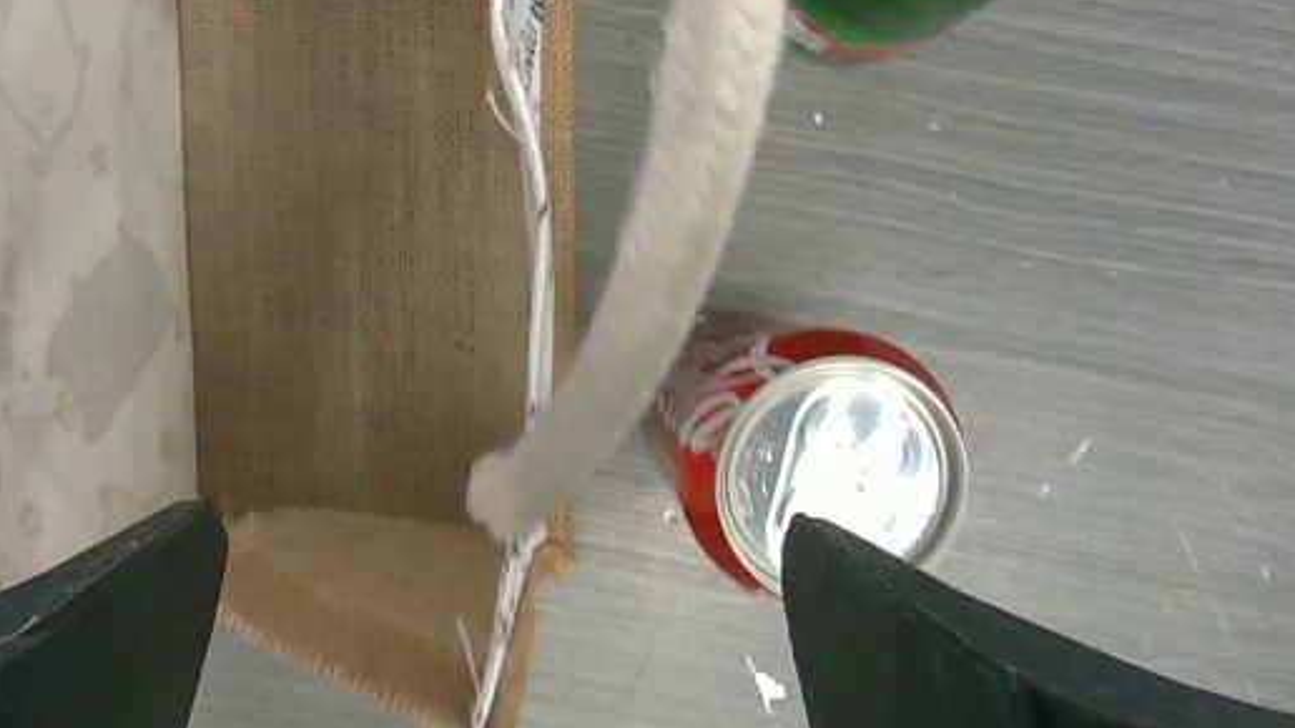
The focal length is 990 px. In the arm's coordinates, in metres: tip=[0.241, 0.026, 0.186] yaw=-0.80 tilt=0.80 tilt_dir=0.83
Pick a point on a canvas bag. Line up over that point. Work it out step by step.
Canvas bag: pixel (382, 310)
Where the gripper would land: (500, 527)
Offset right in the image ≈ -0.052 m
Offset up in the image ≈ 0.035 m
Image right, in the arm's axes = (cos(yaw), sin(yaw)) = (cos(-0.80), sin(-0.80)) = (0.697, -0.717)
Image up, in the arm's axes = (-sin(yaw), cos(yaw)) = (0.717, 0.697)
Move = offset right · image right + offset up · image up = -0.052 · (0.697, -0.717) + 0.035 · (0.717, 0.697) = (-0.011, 0.062) m
Goal = tip + move = (0.241, 0.026) + (-0.011, 0.062) = (0.230, 0.088) m
Length of the move = √((-0.011)² + 0.062²) = 0.063 m
Already lined up (within 0.02 m)? 0.063 ≥ 0.02, so no
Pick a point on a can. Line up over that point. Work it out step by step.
Can: pixel (779, 422)
Where the gripper would land: (500, 527)
Offset right in the image ≈ 0.054 m
Offset up in the image ≈ 0.010 m
Image right, in the arm's axes = (cos(yaw), sin(yaw)) = (cos(-0.80), sin(-0.80)) = (0.697, -0.717)
Image up, in the arm's axes = (-sin(yaw), cos(yaw)) = (0.717, 0.697)
Move = offset right · image right + offset up · image up = 0.054 · (0.697, -0.717) + 0.010 · (0.717, 0.697) = (0.045, -0.032) m
Goal = tip + move = (0.241, 0.026) + (0.045, -0.032) = (0.286, -0.006) m
Length of the move = √(0.045² + (-0.032)²) = 0.055 m
Already lined up (within 0.02 m)? 0.055 ≥ 0.02, so no
